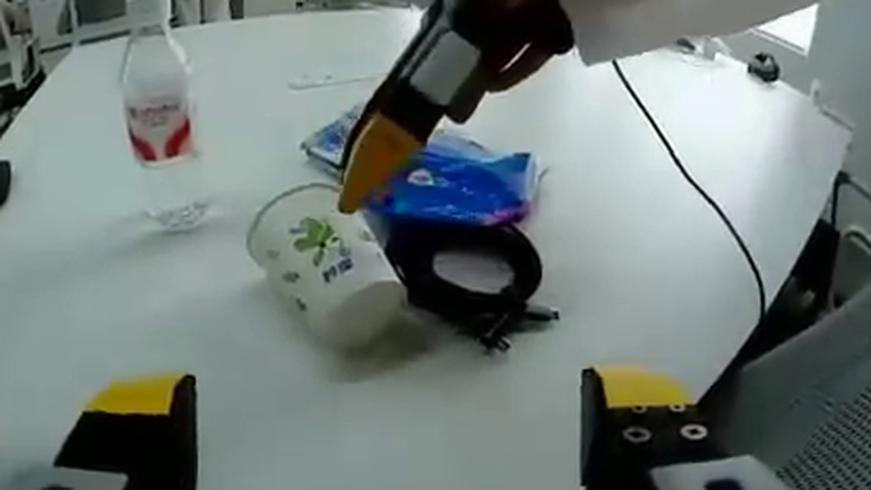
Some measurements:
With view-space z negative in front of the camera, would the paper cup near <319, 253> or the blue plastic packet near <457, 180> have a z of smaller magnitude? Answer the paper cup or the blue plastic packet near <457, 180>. the paper cup
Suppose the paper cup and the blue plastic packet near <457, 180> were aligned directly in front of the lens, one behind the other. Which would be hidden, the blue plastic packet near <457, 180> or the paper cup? the blue plastic packet
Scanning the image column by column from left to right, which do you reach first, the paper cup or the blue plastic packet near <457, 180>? the paper cup
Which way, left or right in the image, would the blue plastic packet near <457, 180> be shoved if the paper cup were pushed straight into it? right
